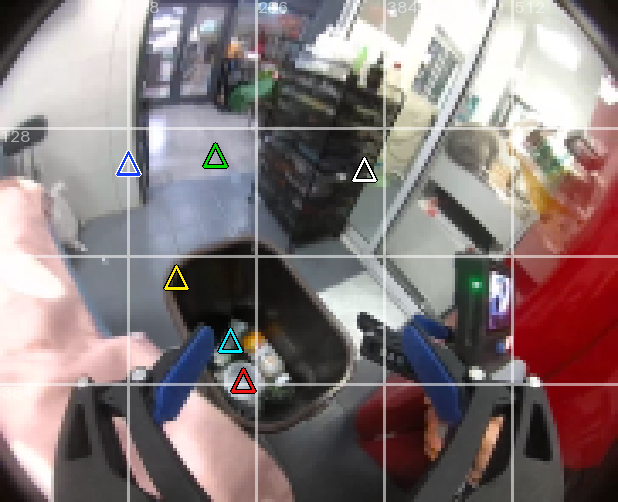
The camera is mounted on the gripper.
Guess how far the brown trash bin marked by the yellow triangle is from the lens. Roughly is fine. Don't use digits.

thirty-two centimetres

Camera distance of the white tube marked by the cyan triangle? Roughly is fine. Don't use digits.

fifty-two centimetres

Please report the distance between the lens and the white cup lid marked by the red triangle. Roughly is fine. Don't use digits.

forty-six centimetres

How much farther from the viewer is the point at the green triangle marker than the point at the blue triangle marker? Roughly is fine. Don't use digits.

one hundred ten centimetres

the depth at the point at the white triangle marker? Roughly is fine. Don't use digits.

one hundred centimetres

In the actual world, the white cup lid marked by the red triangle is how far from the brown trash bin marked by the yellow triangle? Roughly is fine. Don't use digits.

twenty-nine centimetres

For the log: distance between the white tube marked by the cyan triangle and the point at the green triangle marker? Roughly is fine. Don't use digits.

two hundred centimetres

